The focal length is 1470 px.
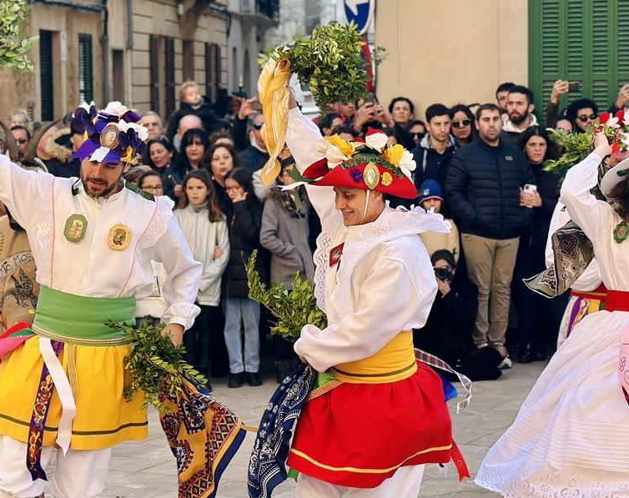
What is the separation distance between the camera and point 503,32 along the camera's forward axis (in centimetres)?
1301

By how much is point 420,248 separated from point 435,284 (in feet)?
0.59

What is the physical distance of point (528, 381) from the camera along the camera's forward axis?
10.6 meters

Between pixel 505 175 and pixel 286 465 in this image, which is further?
pixel 505 175

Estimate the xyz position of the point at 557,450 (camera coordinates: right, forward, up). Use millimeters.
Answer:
(965, 5806, -798)

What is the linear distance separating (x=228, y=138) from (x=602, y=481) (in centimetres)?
594

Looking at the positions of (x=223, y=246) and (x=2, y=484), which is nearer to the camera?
(x=2, y=484)

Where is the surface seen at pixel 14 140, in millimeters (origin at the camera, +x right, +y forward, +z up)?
(-2299, 11275, 831)

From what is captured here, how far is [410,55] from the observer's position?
43.7ft

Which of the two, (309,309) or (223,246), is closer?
(309,309)

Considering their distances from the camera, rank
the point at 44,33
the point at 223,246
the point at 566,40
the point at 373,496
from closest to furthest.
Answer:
the point at 373,496 < the point at 223,246 < the point at 566,40 < the point at 44,33

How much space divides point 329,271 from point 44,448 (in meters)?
1.27

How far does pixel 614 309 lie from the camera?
6.03 m

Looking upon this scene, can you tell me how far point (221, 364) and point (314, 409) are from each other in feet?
19.2

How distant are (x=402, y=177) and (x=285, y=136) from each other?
2.05 ft

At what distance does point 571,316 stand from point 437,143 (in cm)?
498

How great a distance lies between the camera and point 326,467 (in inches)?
204

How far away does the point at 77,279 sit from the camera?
564 centimetres

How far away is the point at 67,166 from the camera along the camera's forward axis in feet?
37.4

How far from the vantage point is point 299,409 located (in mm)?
5324

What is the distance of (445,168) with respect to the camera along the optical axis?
37.2 feet

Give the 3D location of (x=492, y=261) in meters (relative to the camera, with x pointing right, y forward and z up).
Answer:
(1.35, 11.13, -0.10)

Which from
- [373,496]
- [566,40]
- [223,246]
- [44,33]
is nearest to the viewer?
[373,496]
